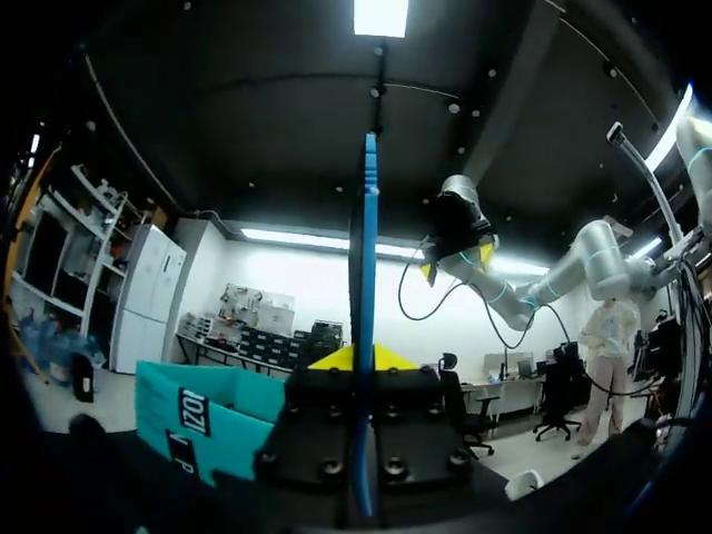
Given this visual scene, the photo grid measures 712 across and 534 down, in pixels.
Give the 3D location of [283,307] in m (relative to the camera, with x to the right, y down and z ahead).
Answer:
(-0.970, 0.575, 2.811)

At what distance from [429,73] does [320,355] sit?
128.49 inches

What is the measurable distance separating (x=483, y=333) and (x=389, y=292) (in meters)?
1.530

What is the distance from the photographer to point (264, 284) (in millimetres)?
3279

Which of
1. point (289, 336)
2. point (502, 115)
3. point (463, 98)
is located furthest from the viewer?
point (289, 336)

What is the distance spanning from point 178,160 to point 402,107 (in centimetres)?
323.4

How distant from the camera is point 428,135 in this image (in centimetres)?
238.4

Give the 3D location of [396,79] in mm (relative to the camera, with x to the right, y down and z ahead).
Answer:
(361, -1809, 1789)

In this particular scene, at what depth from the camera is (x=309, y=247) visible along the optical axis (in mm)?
3528

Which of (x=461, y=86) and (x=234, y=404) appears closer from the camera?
(x=234, y=404)

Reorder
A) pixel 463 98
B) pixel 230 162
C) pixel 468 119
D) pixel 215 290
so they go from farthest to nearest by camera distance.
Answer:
1. pixel 215 290
2. pixel 230 162
3. pixel 468 119
4. pixel 463 98

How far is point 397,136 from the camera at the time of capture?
8.076 feet

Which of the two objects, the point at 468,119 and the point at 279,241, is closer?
the point at 468,119

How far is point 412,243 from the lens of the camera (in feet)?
10.350

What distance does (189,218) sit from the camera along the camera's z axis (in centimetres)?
310.1

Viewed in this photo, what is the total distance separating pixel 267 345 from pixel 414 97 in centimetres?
326.7

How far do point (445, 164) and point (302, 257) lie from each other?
8.004 feet

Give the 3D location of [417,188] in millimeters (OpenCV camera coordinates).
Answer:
(834, -1064, 3218)

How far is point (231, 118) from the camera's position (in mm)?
2192

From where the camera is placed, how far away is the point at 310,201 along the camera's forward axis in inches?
136.83

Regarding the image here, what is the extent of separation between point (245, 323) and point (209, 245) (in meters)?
1.366

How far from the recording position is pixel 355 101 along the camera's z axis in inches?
81.74
